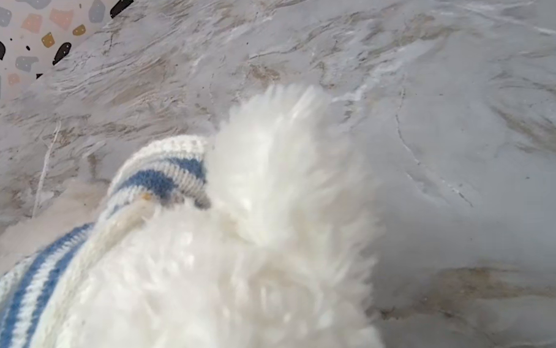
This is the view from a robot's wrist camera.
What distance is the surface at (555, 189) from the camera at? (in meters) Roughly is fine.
0.30 m
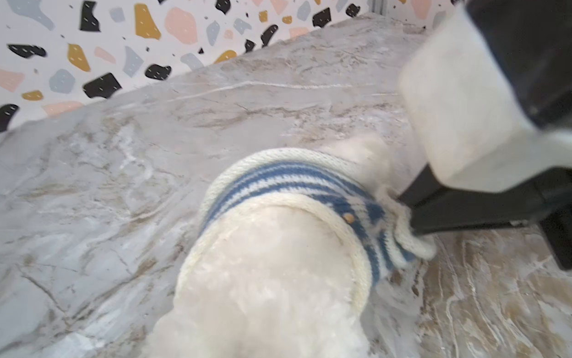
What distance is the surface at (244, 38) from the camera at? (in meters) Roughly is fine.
0.70 m
